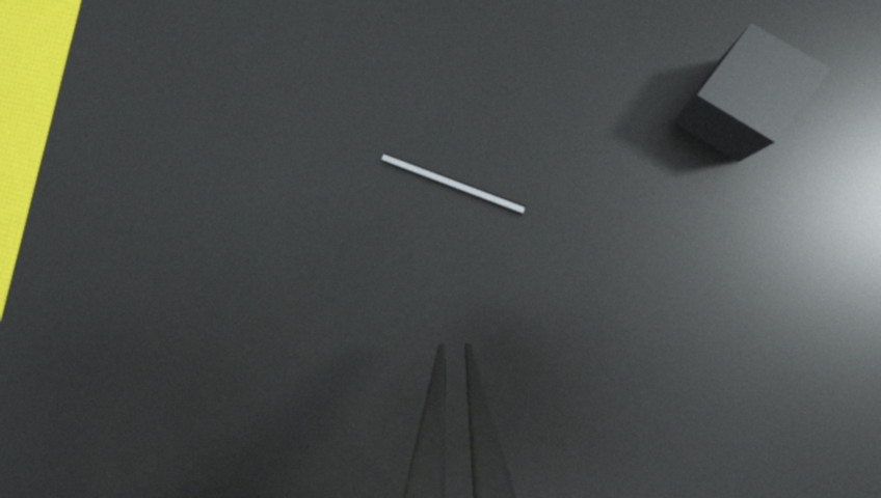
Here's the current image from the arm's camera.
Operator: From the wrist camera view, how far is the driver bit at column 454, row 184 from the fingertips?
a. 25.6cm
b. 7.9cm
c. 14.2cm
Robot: b
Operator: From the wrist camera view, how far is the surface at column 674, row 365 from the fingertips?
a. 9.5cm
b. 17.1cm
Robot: a
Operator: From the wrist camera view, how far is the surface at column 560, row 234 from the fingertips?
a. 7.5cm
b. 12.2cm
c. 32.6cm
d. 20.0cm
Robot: a
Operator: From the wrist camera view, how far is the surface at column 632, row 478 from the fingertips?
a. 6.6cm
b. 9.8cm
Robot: b
